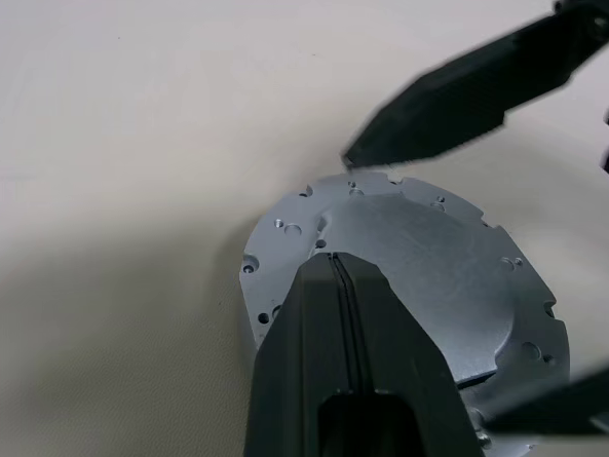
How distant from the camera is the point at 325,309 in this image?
67mm

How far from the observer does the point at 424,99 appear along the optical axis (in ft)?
0.377

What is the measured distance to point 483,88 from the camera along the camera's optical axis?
0.383 feet

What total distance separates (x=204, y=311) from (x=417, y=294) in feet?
0.238

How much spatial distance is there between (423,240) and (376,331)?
0.069 m

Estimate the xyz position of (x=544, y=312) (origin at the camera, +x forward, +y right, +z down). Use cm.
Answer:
(11.7, 7.0, 2.4)

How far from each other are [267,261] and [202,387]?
0.047 m

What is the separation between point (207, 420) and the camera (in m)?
0.121

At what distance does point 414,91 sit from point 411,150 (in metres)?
0.017

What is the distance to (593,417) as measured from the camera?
0.269 feet

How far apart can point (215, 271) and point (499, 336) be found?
9.7 cm

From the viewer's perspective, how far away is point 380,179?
0.144 meters

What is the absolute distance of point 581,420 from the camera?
0.083 metres

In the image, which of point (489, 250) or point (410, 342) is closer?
point (410, 342)

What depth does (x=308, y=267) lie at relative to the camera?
0.287ft

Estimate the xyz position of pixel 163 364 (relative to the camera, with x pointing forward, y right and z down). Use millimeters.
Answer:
(128, -44, 43)

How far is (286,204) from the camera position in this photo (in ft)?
0.433

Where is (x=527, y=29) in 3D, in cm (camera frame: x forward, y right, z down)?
(11.1, 6.2, -5.5)

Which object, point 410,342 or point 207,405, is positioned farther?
point 207,405

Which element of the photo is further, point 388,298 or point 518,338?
point 518,338
